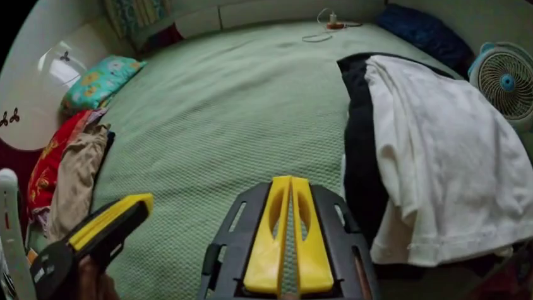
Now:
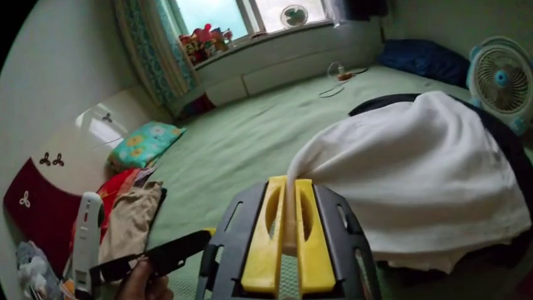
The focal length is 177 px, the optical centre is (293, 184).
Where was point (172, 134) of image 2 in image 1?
[130, 68]
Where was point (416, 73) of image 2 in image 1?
[413, 44]
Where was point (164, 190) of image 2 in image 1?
[112, 134]
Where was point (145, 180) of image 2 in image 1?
[95, 124]
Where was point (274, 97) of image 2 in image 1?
[251, 34]
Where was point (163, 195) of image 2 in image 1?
[110, 141]
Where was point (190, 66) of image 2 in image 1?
out of view
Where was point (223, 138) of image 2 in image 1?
[185, 73]
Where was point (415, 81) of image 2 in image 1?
[411, 51]
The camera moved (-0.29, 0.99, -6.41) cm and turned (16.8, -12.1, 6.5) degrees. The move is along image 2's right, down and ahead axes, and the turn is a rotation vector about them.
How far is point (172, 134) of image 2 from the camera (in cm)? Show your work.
In image 1: (130, 68)
Lens distortion: too large to triangulate
Depth ≈ 109.1 cm
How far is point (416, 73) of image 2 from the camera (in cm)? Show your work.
In image 1: (413, 44)
Lens distortion: too large to triangulate
Depth ≈ 80.7 cm
